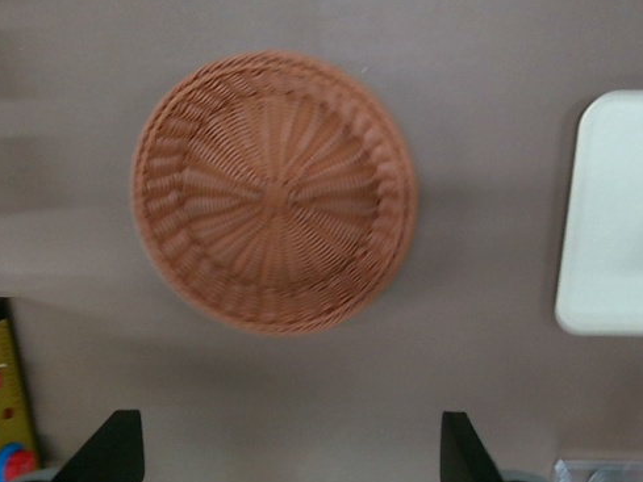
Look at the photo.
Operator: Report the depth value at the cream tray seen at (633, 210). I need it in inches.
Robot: 21.4
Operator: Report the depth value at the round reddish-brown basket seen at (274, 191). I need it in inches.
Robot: 22.2
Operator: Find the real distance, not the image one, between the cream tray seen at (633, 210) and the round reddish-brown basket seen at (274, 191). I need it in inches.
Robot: 15.4
